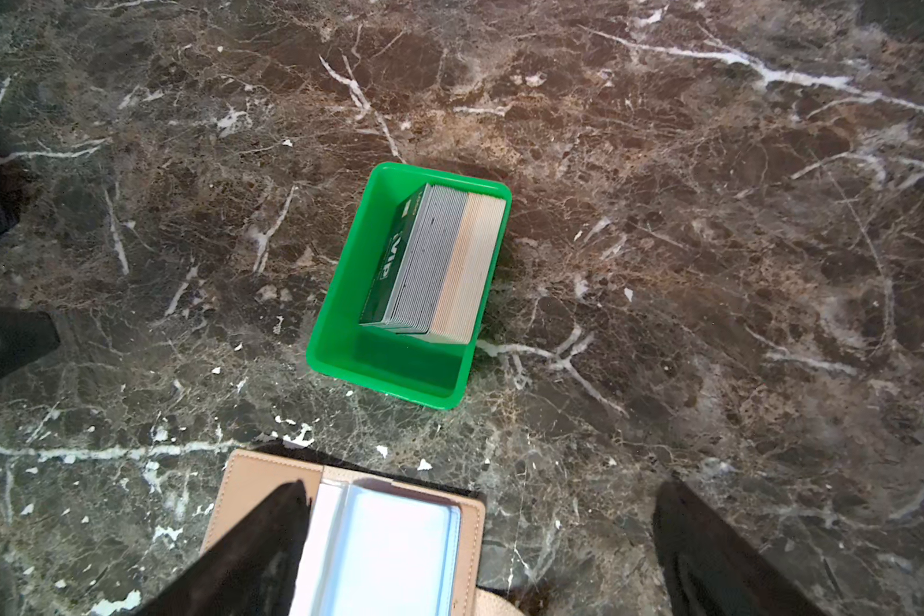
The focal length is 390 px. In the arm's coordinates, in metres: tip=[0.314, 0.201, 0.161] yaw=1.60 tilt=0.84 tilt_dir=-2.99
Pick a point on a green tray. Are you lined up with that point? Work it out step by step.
Green tray: pixel (395, 364)
Going straight down, the gripper lands at: (507, 466)
Gap right in the image ≈ -0.071 m
Gap up in the image ≈ 0.058 m
Image right, in the arm's axes = (cos(yaw), sin(yaw)) = (cos(1.60), sin(1.60)) = (-0.029, 1.000)
Image up, in the arm's axes = (-sin(yaw), cos(yaw)) = (-1.000, -0.029)
Move = gap right × image right + gap up × image up = -0.071 × (-0.029, 1.000) + 0.058 × (-1.000, -0.029) = (-0.056, -0.073) m
Target = tip + move = (0.314, 0.201) + (-0.056, -0.073) = (0.258, 0.128) m
Distance to move = √((-0.056)² + (-0.073)²) = 0.092 m
Lined up (within 0.02 m)? 0.092 ≥ 0.02, so no
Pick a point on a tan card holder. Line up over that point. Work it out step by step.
Tan card holder: pixel (256, 472)
Going straight down, the gripper lands at: (507, 466)
Gap right in the image ≈ -0.151 m
Gap up in the image ≈ -0.002 m
Image right, in the arm's axes = (cos(yaw), sin(yaw)) = (cos(1.60), sin(1.60)) = (-0.029, 1.000)
Image up, in the arm's axes = (-sin(yaw), cos(yaw)) = (-1.000, -0.029)
Move = gap right × image right + gap up × image up = -0.151 × (-0.029, 1.000) + (-0.002) × (-1.000, -0.029) = (0.006, -0.151) m
Target = tip + move = (0.314, 0.201) + (0.006, -0.151) = (0.320, 0.050) m
Distance to move = √(0.006² + (-0.151)²) = 0.151 m
Lined up already (within 0.02 m)? 0.151 ≥ 0.02, so no
